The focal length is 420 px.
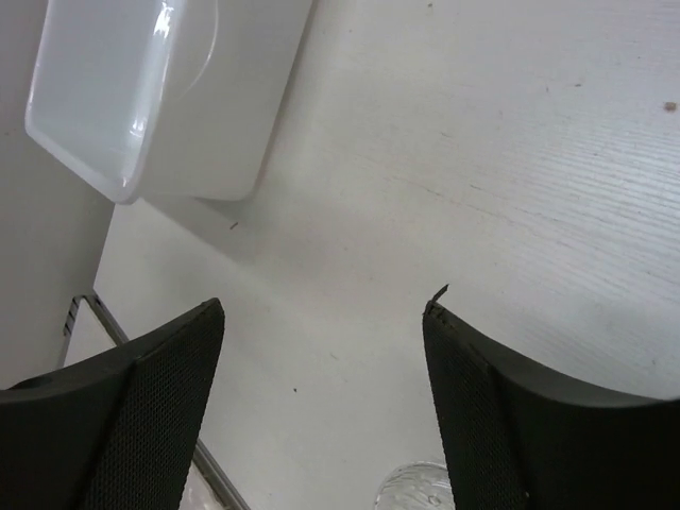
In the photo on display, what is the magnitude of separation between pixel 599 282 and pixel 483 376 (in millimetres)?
221

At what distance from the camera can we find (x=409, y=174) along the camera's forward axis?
0.355 meters

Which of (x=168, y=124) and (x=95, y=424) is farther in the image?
(x=168, y=124)

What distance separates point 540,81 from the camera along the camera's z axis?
0.961 ft

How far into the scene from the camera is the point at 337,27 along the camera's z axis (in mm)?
423

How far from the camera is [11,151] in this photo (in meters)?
0.640

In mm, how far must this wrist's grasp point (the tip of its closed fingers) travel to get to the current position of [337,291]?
247

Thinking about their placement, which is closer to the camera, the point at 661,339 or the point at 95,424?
the point at 95,424

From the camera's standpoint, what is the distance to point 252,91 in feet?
1.367

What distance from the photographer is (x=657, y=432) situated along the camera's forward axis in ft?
0.145

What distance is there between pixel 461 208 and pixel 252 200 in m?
0.259

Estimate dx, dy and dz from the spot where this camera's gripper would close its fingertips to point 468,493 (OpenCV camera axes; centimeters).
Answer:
(3.7, 3.8, -5.2)

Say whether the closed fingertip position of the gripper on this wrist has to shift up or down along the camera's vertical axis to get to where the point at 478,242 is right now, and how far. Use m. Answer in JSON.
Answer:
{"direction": "up", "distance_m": 0.031}

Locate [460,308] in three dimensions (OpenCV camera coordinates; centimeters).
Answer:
(9.2, 3.6, 31.8)

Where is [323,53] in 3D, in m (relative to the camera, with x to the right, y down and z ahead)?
(-0.018, -0.217, 0.432)

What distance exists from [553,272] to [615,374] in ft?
0.236

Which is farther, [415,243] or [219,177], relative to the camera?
[219,177]

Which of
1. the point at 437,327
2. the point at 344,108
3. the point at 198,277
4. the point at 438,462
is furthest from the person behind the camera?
the point at 198,277

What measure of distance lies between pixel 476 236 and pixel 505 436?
25.5 cm

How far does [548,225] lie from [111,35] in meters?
0.688

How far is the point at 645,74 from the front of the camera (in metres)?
0.254

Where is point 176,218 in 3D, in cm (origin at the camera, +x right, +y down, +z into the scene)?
(-23.5, -6.2, 59.6)

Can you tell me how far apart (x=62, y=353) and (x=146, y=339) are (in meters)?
0.913

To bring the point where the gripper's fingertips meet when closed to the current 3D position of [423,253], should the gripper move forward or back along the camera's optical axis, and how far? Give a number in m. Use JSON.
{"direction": "forward", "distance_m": 0.192}

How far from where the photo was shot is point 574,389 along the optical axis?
0.073 m

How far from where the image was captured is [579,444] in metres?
0.053

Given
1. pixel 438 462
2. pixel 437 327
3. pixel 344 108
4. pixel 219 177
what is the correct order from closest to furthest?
pixel 437 327, pixel 438 462, pixel 344 108, pixel 219 177
